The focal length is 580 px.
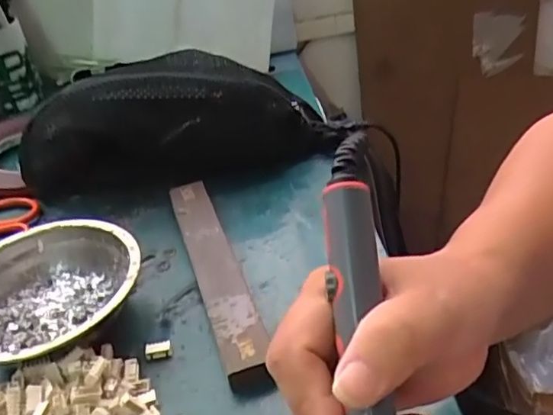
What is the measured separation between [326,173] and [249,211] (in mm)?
78

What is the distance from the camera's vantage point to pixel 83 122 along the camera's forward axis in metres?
0.493

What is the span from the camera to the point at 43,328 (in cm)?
38.1

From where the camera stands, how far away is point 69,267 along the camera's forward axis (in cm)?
43.0

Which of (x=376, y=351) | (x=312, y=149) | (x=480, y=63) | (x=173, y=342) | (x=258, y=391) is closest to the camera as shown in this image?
(x=376, y=351)

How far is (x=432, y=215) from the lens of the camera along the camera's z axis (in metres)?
0.865

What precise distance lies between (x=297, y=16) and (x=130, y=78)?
291mm

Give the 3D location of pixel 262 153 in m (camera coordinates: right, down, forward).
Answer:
(-0.013, -0.047, 0.513)

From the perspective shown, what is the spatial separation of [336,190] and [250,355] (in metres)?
0.153

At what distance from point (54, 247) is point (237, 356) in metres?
0.175

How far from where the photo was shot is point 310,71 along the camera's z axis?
0.709 meters

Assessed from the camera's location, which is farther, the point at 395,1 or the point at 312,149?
the point at 395,1

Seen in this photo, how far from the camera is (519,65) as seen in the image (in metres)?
0.765

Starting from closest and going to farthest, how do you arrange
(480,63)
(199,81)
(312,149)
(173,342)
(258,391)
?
(258,391), (173,342), (199,81), (312,149), (480,63)

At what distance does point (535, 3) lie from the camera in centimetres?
72.4

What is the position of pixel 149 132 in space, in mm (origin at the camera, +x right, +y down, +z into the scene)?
(-107, -64, 495)

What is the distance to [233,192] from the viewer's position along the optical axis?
50.6cm

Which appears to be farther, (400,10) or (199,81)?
(400,10)

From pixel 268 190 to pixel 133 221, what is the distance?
11.7 cm

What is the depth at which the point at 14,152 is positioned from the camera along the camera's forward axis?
0.584 m

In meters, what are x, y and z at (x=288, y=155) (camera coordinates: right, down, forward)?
(0.011, -0.047, 0.521)

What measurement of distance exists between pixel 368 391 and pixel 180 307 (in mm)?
232
